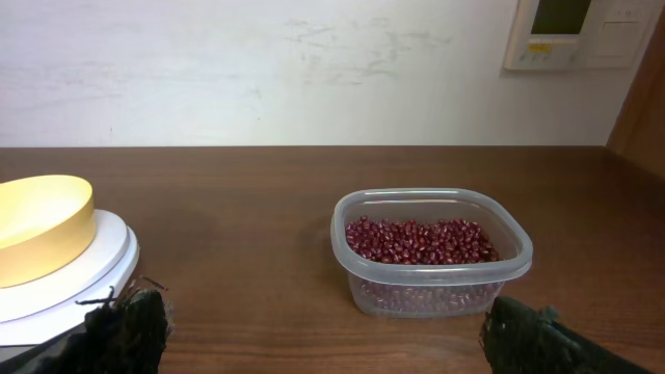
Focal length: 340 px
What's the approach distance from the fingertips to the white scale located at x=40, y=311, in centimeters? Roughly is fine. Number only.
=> 12
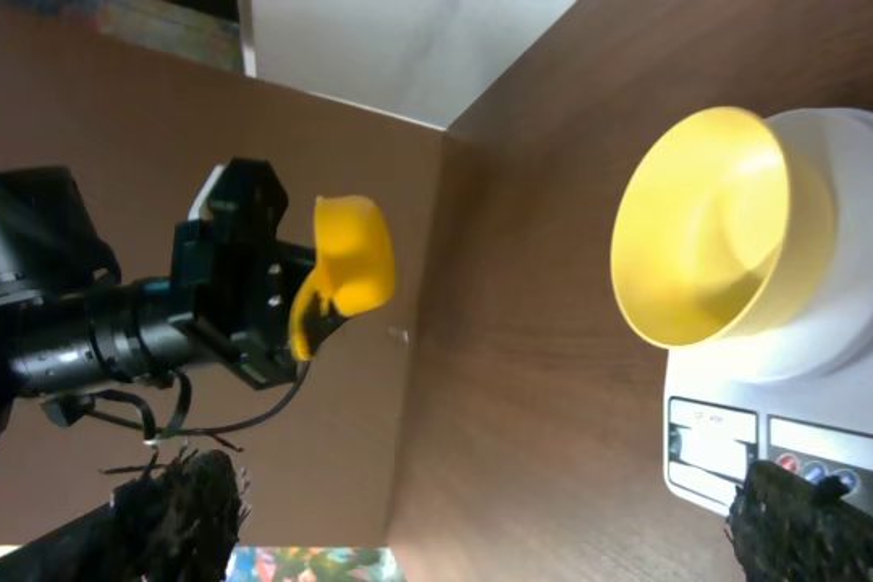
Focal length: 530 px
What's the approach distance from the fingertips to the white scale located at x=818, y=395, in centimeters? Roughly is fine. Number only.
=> 13
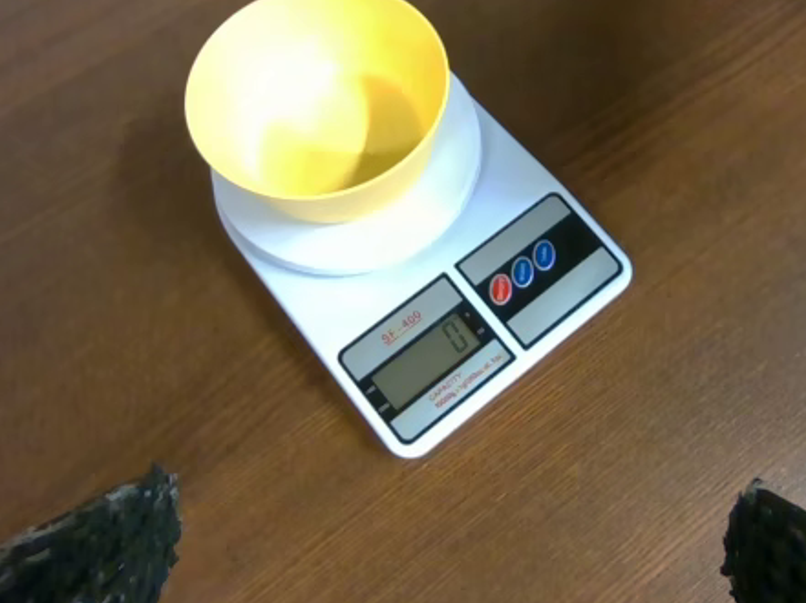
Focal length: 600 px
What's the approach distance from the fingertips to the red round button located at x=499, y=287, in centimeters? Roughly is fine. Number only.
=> 20
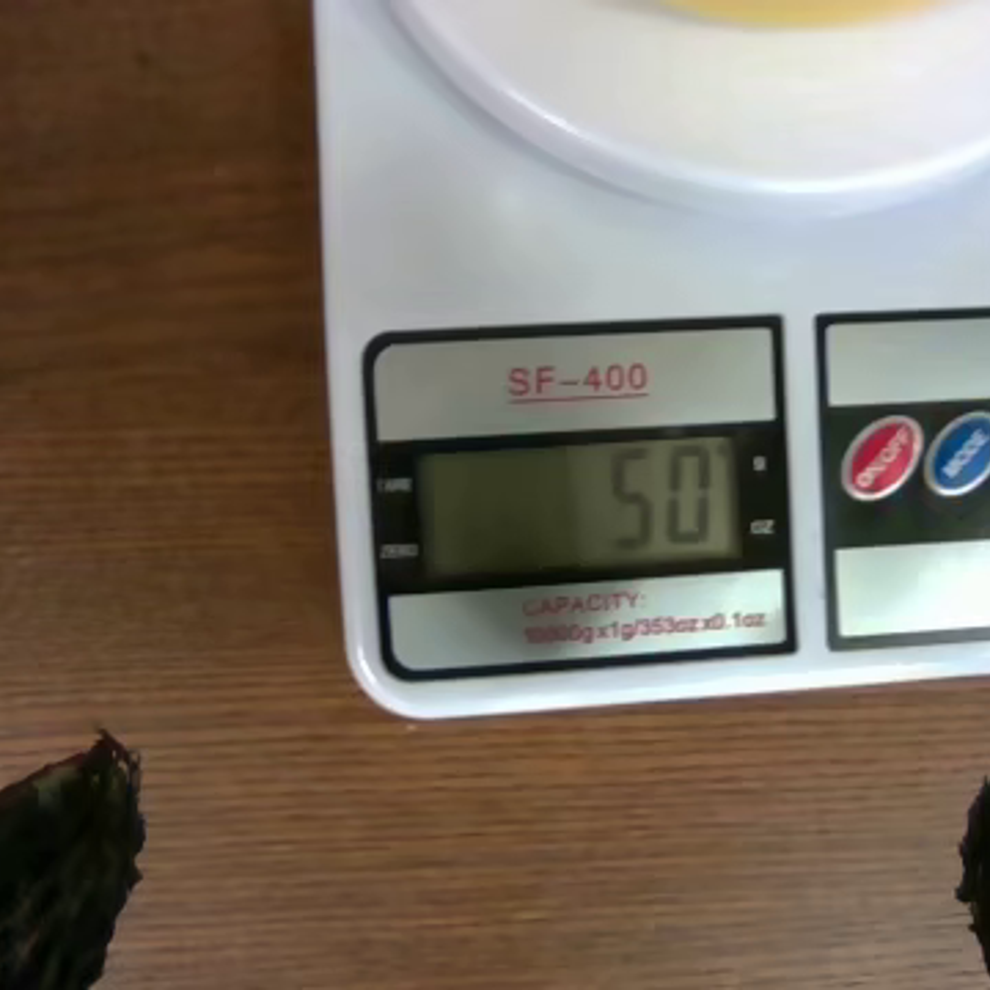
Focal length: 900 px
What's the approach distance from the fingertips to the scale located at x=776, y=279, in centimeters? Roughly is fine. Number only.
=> 8
